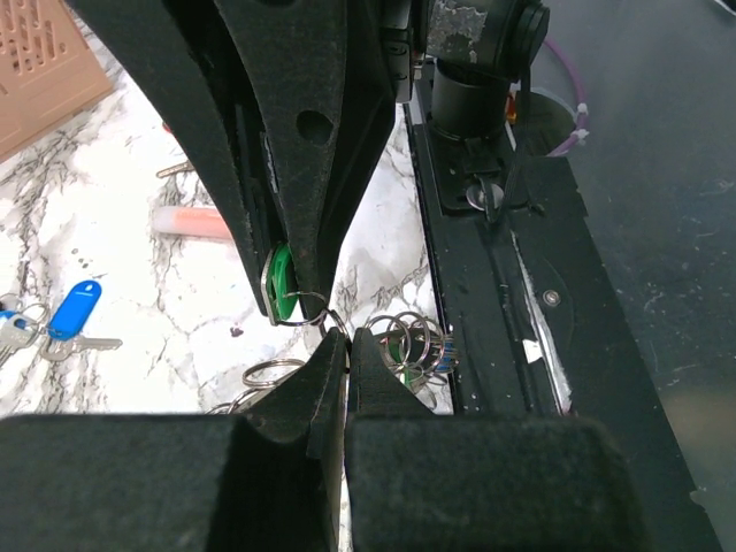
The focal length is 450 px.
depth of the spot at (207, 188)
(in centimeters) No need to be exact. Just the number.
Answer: 12
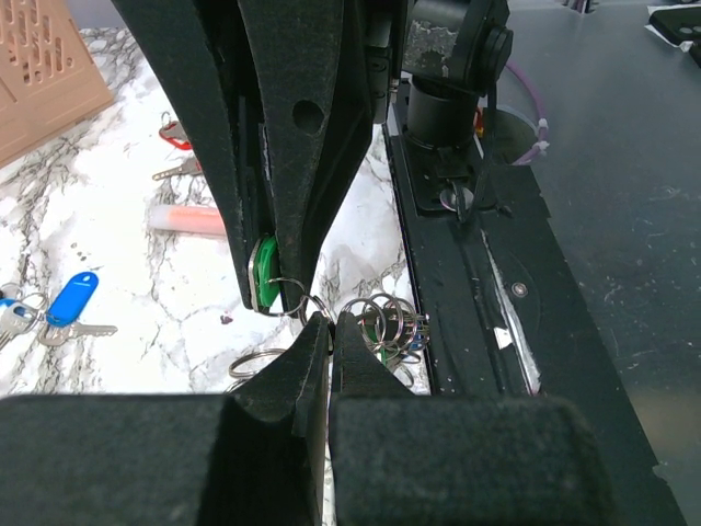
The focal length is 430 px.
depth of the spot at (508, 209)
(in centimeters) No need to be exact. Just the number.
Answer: 37
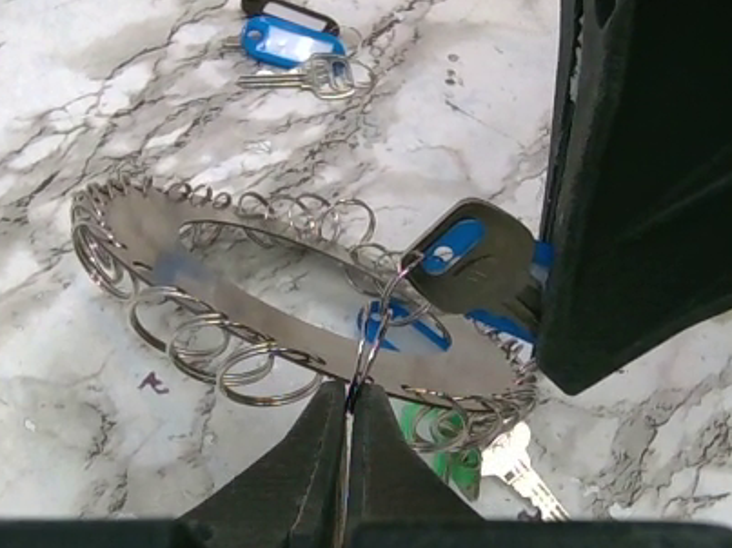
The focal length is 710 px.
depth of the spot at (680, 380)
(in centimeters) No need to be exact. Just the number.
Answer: 28
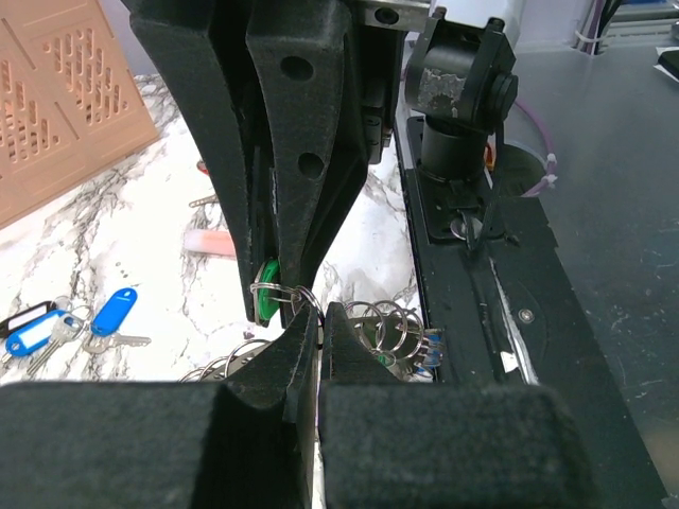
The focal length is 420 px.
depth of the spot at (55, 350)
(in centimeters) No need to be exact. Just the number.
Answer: 33
